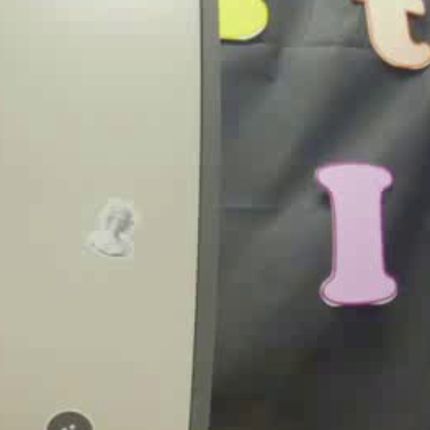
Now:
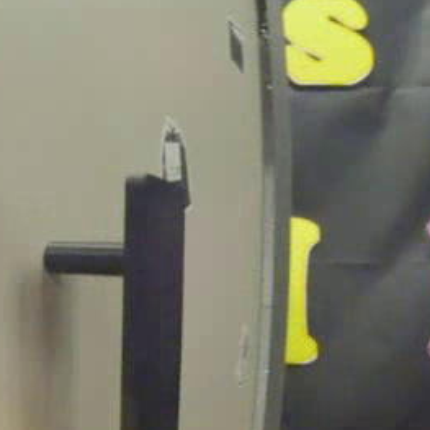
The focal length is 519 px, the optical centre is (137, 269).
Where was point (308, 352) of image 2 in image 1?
hidden
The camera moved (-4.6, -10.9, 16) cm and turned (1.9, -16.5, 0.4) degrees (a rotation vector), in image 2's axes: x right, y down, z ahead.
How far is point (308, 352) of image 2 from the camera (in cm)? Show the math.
In image 1: hidden, so can't triangulate
Depth by eye ≈ 85.6 cm
